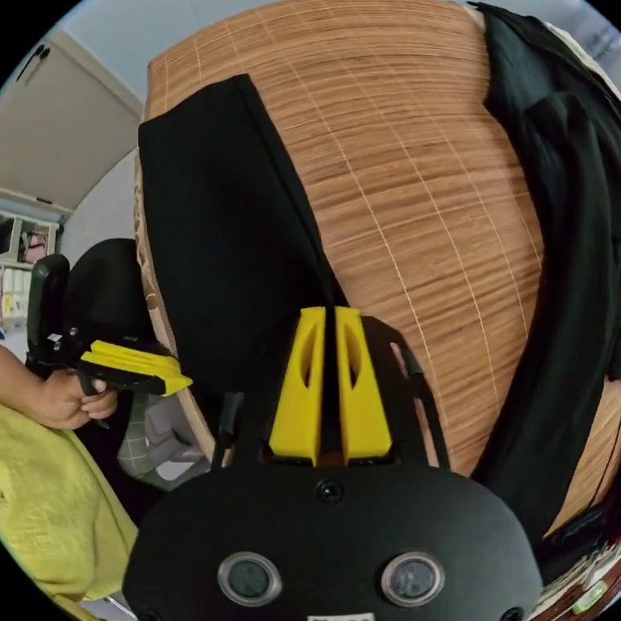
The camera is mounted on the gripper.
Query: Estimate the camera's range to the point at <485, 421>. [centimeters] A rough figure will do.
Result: ~19cm.
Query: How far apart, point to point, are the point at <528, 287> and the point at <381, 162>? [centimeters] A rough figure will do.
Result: ~22cm.
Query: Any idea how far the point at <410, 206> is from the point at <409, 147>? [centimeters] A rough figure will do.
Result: ~8cm.
